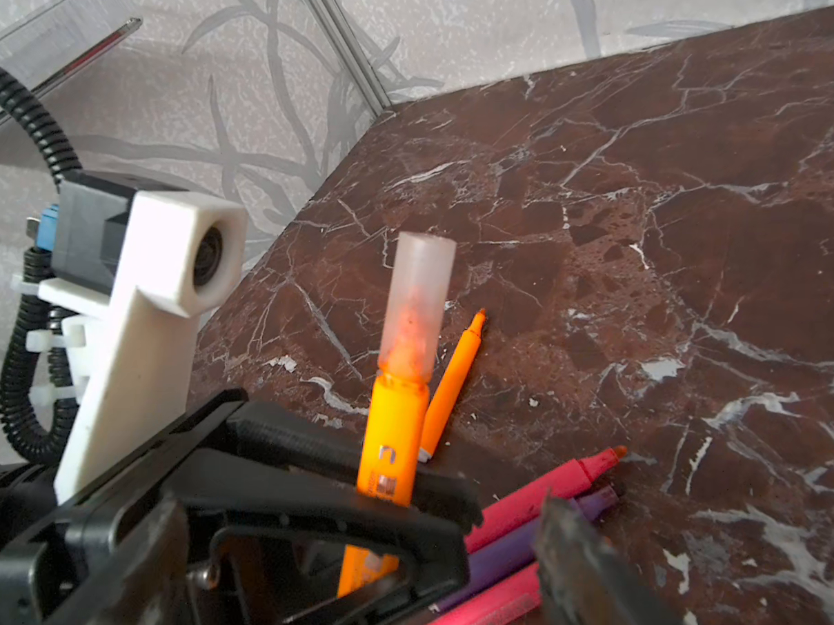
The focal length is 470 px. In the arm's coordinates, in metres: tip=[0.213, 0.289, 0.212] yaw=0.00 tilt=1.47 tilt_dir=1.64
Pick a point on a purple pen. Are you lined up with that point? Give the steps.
Purple pen: at (508, 552)
Spot straight below the gripper: (451, 606)
Gap right in the picture ≈ -0.021 m, after correcting for the viewing angle (in raw pixels, the point is right of the landing spot)
Gap up in the picture ≈ 0.073 m
Picture right, in the arm's axes = (cos(yaw), sin(yaw)) = (cos(0.00), sin(0.00)) = (1.000, 0.000)
Picture up, in the arm's axes = (-sin(yaw), cos(yaw)) = (0.000, 1.000)
Move = gap right × picture right + gap up × picture up = -0.021 × (1.000, 0.000) + 0.073 × (0.000, 1.000) = (-0.021, 0.073) m
Target = tip + move = (0.213, 0.289) + (-0.021, 0.073) = (0.192, 0.362) m
Distance to move = √((-0.021)² + 0.073²) = 0.076 m
Lined up (within 0.02 m)? 0.076 ≥ 0.02, so no
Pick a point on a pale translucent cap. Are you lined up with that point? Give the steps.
Pale translucent cap: at (421, 270)
Spot straight below the gripper: (451, 606)
Gap right in the picture ≈ 0.028 m, after correcting for the viewing angle (in raw pixels, the point is left of the landing spot)
Gap up in the picture ≈ 0.047 m
Picture right, in the arm's axes = (cos(yaw), sin(yaw)) = (cos(0.00), sin(0.00)) = (1.000, 0.000)
Picture up, in the arm's axes = (-sin(yaw), cos(yaw)) = (0.000, 1.000)
Move = gap right × picture right + gap up × picture up = 0.028 × (1.000, 0.000) + 0.047 × (0.000, 1.000) = (0.028, 0.047) m
Target = tip + move = (0.213, 0.289) + (0.028, 0.047) = (0.241, 0.336) m
Distance to move = √(0.028² + 0.047²) = 0.055 m
Lined up (within 0.02 m)? 0.055 ≥ 0.02, so no
